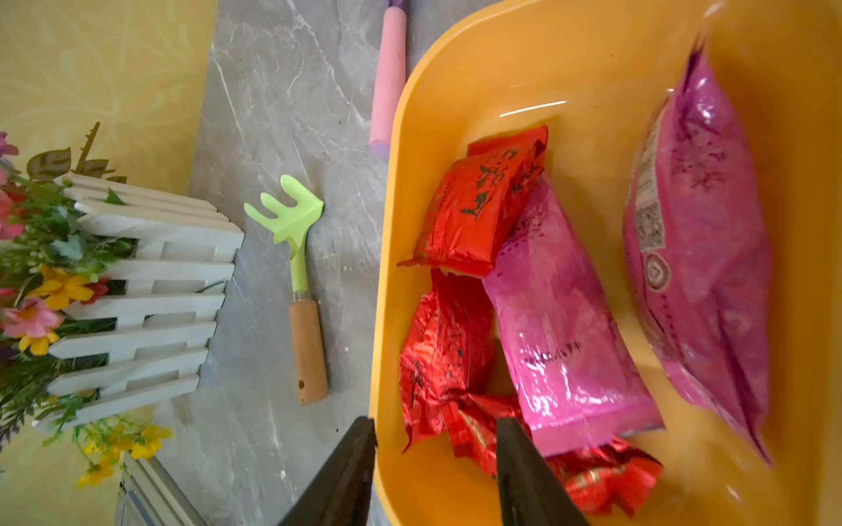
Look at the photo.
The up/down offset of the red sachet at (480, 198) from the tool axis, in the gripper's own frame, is 5.0 cm up.
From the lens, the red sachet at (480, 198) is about 14.4 cm away.
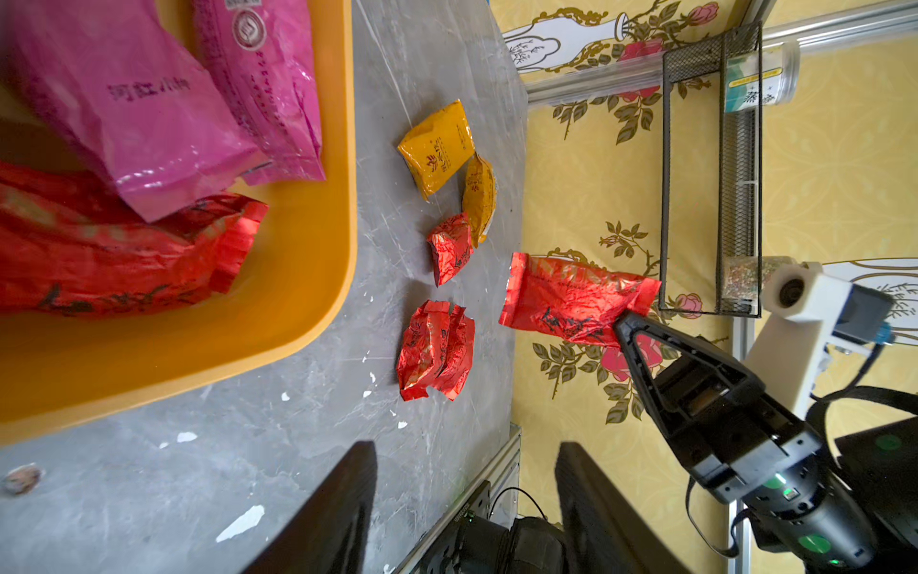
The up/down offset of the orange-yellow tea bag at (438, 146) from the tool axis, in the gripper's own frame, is 5.3 cm up.
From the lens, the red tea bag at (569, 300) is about 21.8 cm away.
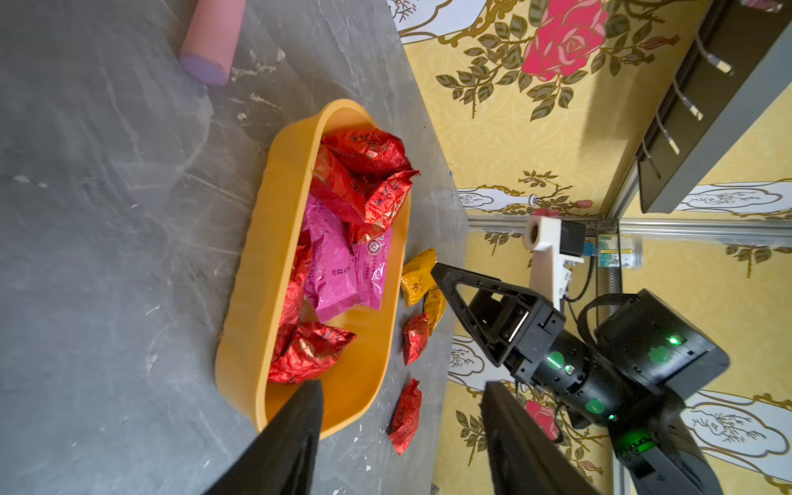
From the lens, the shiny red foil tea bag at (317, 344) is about 23.4 cm away.
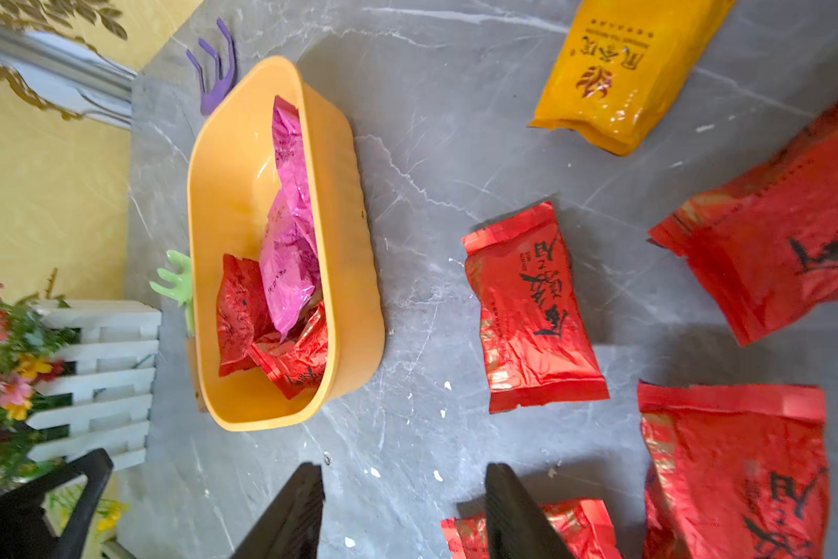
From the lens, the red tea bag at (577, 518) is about 16.3 cm away.
